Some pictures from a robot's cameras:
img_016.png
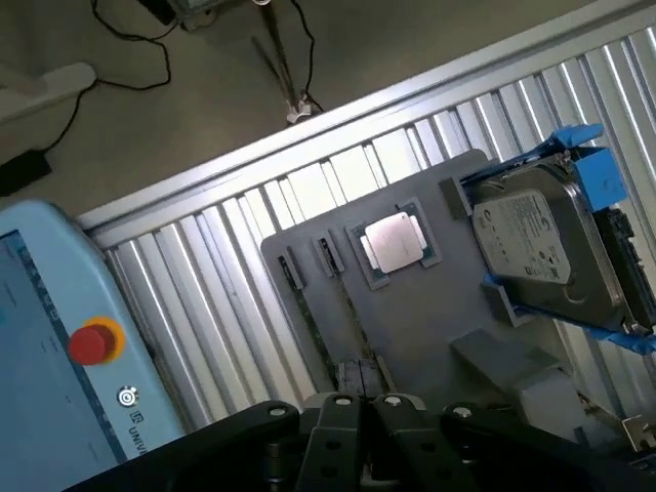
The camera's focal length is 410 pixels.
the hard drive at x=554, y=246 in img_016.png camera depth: 9.1 inches.
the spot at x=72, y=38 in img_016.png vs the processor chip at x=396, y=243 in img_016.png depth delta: 33.2 inches.
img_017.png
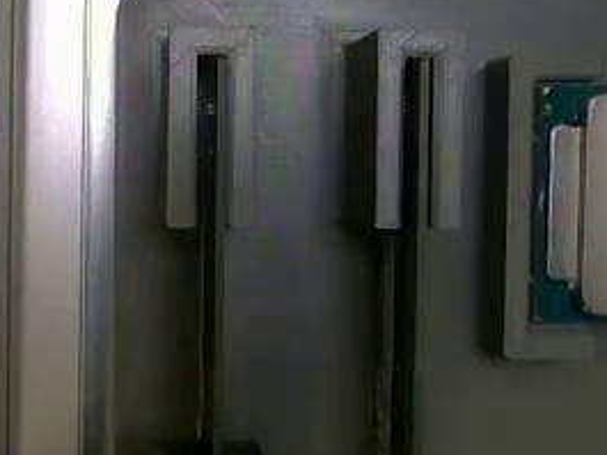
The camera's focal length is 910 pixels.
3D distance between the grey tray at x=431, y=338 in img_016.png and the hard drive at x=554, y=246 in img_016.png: 5.7 inches.
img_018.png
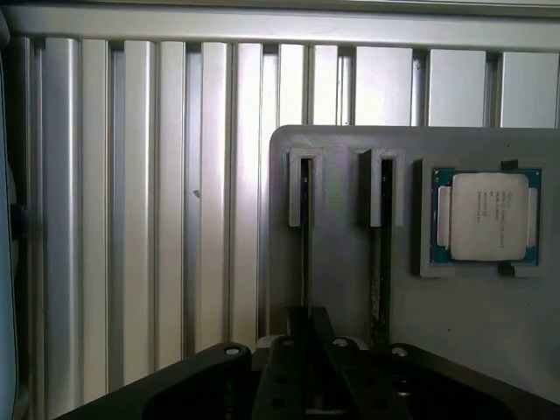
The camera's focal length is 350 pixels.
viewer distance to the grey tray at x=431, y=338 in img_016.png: 13.5 inches.
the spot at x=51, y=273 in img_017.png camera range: 7.1 inches.
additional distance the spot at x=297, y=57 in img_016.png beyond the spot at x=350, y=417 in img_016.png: 41.7 inches.
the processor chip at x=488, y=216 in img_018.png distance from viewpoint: 6.4 inches.
